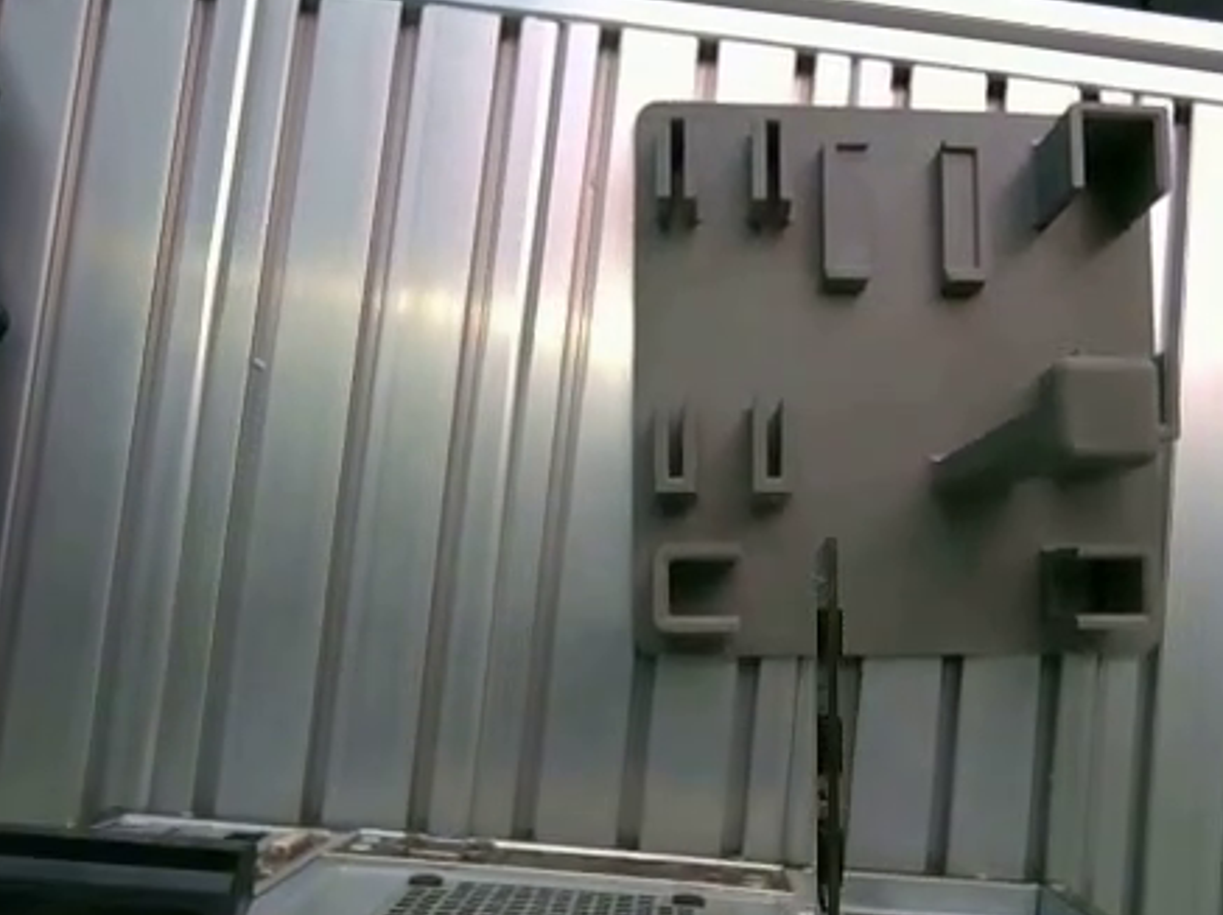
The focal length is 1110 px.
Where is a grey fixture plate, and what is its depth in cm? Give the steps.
Pixel: (863, 300)
Opposite edges: (902, 110), (902, 653)
Span in the image = 653 − 110 = 543 px
Physical span ≈ 21.4 cm
Depth = focal length × physical span / span in the image = 1110 × 21.4 / 543 = 43.7 cm
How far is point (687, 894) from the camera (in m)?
0.356
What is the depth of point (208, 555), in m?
0.414
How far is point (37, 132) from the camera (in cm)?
42.1
